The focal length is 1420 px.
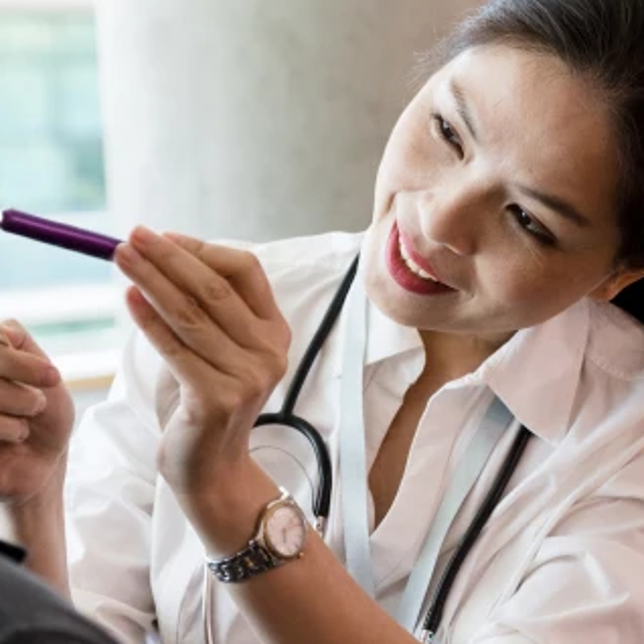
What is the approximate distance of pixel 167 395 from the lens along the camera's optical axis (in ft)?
3.07

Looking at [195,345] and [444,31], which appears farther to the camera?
[444,31]

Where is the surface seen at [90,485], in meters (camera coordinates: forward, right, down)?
(0.94, -0.15, 0.11)

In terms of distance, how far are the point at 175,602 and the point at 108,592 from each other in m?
0.05

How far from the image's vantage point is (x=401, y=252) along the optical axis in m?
0.88

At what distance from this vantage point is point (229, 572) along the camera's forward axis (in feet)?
2.49

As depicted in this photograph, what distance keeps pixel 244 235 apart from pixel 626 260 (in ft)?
0.83

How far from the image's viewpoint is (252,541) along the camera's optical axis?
75 cm

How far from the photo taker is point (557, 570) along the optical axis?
0.90 meters

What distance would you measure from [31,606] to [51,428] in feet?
1.02

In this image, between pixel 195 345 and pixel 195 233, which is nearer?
pixel 195 345

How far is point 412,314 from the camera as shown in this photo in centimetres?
91

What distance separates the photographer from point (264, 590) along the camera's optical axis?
754 millimetres

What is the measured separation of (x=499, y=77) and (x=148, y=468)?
1.12 ft

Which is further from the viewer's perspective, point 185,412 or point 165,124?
point 165,124

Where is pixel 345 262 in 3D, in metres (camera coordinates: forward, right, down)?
(0.96, 0.02, -0.04)

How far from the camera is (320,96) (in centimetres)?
94

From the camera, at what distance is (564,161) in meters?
0.85

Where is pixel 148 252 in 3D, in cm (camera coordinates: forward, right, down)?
(70, -9, -3)

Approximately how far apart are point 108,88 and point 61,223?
8.4 inches

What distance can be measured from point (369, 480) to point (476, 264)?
0.51ft
